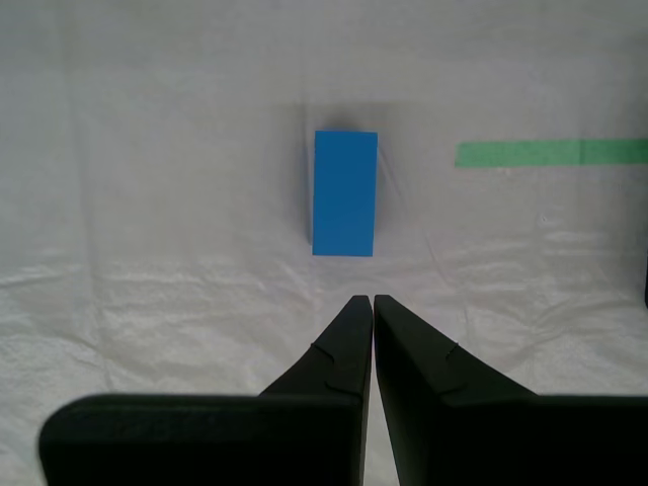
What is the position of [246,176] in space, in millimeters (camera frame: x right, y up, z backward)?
(-62, 51, -289)

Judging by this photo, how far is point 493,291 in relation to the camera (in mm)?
303

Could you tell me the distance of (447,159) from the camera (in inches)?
11.36

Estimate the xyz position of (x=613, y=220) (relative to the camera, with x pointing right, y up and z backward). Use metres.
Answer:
(0.212, 0.020, -0.297)

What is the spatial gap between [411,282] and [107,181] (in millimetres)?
237

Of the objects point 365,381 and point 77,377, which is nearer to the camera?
point 365,381

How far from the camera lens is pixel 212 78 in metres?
0.279

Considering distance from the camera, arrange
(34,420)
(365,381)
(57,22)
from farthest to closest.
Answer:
1. (34,420)
2. (57,22)
3. (365,381)

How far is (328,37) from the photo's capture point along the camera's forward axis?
27.6cm

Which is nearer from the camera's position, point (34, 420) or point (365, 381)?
point (365, 381)

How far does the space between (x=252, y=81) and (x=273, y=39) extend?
32 mm

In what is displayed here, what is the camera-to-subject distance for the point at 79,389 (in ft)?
1.015

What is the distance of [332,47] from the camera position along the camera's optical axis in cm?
27.6

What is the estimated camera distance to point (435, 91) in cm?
28.2

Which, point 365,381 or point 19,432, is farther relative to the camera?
point 19,432

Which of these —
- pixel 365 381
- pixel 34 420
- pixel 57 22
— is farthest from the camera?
pixel 34 420

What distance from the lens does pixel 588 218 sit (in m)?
0.296

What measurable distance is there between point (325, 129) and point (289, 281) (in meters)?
0.115

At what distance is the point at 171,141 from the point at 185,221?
0.191ft

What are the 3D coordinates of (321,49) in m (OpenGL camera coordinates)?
(-0.008, 0.138, -0.277)

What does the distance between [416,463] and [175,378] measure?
0.940ft

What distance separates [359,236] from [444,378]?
0.198 m

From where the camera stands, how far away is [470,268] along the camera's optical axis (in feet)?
0.985
